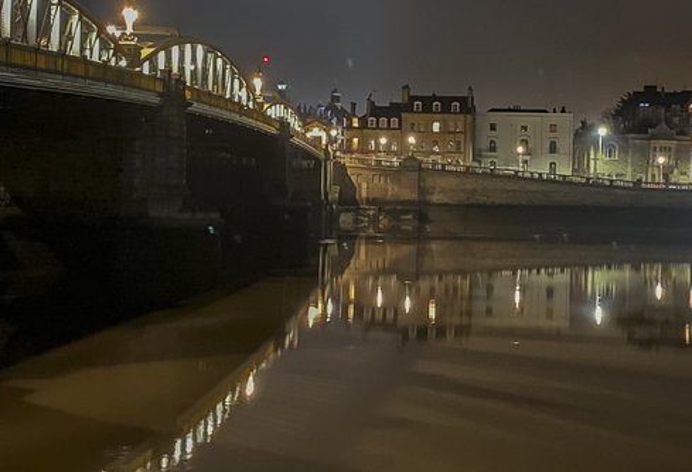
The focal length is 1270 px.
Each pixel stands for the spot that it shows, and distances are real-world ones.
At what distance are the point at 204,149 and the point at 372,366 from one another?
44.7 m

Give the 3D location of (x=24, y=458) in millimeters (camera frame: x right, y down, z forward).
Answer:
(-4054, 2809, 16978)

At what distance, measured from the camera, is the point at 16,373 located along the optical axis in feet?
78.6

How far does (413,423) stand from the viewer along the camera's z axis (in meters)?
19.2

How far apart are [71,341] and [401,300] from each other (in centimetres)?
1158

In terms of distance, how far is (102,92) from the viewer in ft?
128

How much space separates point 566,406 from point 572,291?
791 inches

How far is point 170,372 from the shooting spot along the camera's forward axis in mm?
24113

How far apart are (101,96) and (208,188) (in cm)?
3039

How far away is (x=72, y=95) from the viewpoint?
38907 millimetres

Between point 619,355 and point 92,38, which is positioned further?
point 92,38

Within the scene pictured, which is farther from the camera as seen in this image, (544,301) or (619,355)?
(544,301)

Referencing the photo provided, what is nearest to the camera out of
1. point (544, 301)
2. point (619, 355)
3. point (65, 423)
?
point (65, 423)

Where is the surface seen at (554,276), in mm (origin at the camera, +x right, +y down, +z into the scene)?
(7606, 1483, 46074)

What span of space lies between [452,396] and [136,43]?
98.5ft

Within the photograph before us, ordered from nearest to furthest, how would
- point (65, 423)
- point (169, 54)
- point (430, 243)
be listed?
point (65, 423), point (169, 54), point (430, 243)

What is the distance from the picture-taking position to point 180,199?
4736cm

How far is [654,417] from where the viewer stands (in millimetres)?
19319

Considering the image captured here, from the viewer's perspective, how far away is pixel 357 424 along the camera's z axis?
1915 centimetres

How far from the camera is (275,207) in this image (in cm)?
6987

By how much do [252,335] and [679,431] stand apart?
13362mm

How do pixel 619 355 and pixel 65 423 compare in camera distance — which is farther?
pixel 619 355

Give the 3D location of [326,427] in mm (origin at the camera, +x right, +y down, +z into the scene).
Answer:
(-262, 2785, 18966)
